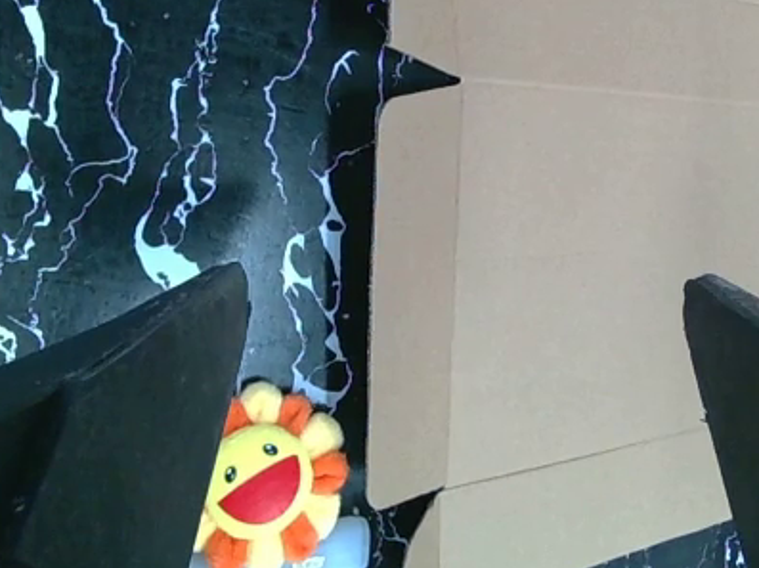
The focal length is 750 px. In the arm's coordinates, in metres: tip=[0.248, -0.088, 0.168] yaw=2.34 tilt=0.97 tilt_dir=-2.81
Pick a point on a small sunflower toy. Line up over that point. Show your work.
Small sunflower toy: at (268, 479)
Spot straight below the gripper: (253, 225)
Offset right in the picture ≈ 0.000 m
Offset up in the picture ≈ -0.092 m
Picture right, in the arm's axes = (cos(yaw), sin(yaw)) = (cos(2.34), sin(2.34)) = (-0.696, 0.718)
Picture up, in the arm's axes = (-sin(yaw), cos(yaw)) = (-0.718, -0.696)
Move = offset right * picture right + offset up * picture up = 0.000 * (-0.696, 0.718) + (-0.092) * (-0.718, -0.696) = (0.066, 0.064) m
New position = tip + move = (0.248, -0.088) + (0.066, 0.064) = (0.314, -0.024) m
Distance to move = sqrt(0.066^2 + 0.064^2) = 0.092 m
Lined up before moving (within 0.02 m)? 0.092 >= 0.02, so no
